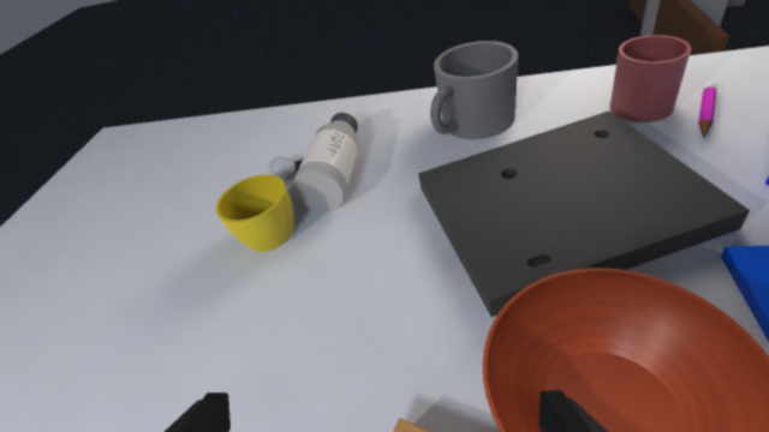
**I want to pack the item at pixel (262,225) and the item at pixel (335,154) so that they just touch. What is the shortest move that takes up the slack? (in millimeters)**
Approximately 7 millimeters

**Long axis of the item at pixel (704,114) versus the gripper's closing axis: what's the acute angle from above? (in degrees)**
Approximately 60°

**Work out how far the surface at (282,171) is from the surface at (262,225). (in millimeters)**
Approximately 99 millimeters

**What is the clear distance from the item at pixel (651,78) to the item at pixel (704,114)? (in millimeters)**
Approximately 20 millimeters

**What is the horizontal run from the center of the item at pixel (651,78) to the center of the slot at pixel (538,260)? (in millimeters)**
Approximately 239 millimeters

